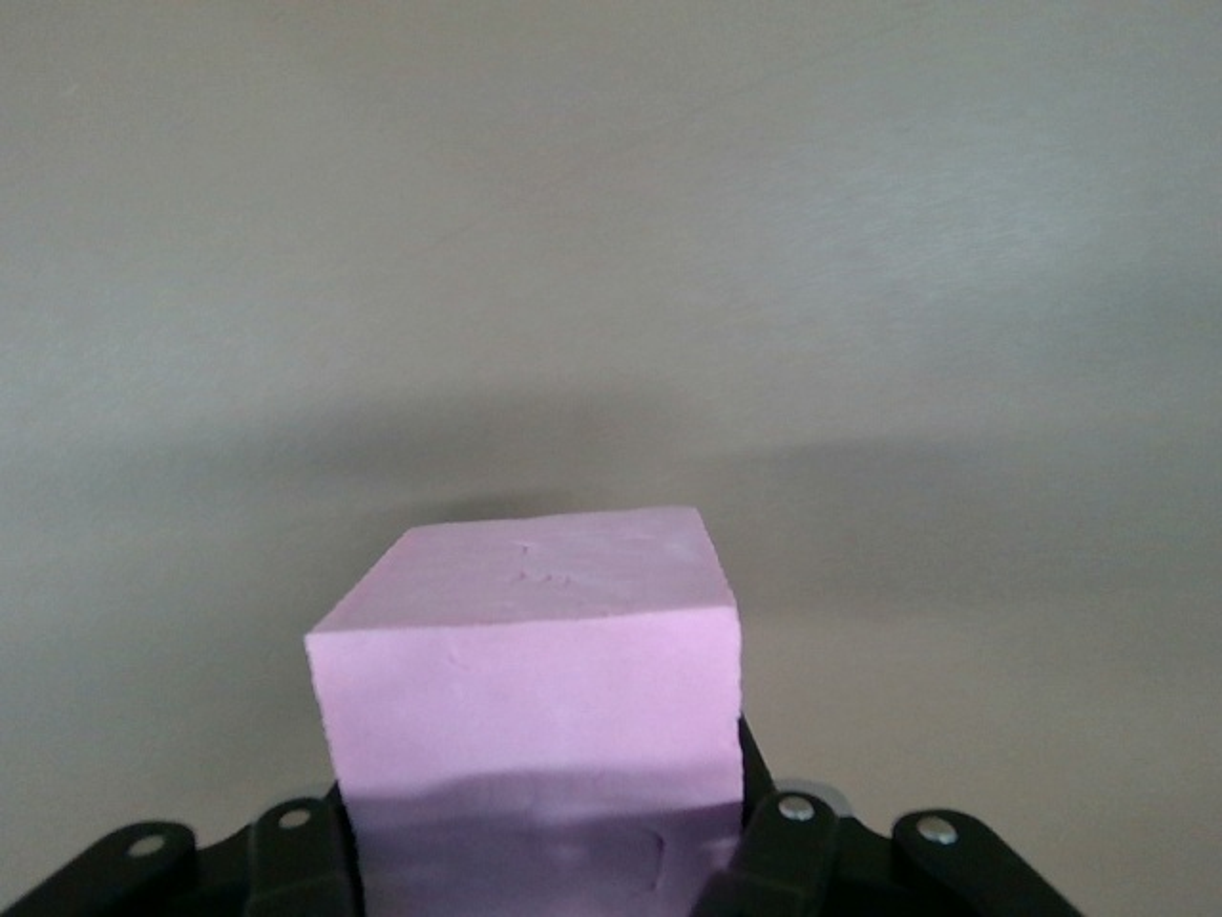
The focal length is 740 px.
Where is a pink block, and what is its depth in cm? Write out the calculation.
Pixel: (527, 692)
Opposite edges: (327, 738), (740, 706)
Size in the image = sqrt((740 - 327)^2 + (738 - 706)^2) = 414 px
Real size: about 6.3 cm
Depth = focal length * real size / size in the image = 740 * 6.3 / 414 = 11.3 cm
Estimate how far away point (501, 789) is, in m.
0.113
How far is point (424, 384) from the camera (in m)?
0.270
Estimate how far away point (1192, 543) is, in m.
0.271
